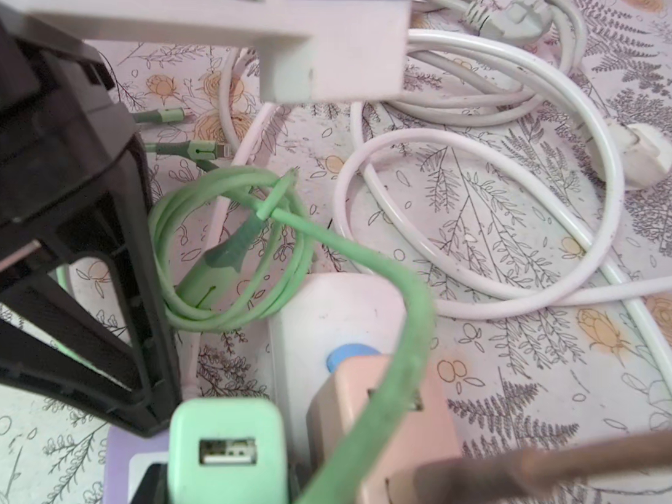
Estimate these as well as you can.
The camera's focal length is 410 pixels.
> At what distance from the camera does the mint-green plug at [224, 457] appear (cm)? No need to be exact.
8
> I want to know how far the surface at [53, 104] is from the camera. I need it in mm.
58
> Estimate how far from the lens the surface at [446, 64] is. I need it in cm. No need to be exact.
28
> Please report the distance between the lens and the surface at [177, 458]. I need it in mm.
81
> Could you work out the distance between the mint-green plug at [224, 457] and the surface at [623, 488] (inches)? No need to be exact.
7
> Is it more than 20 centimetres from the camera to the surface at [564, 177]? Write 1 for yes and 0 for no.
1
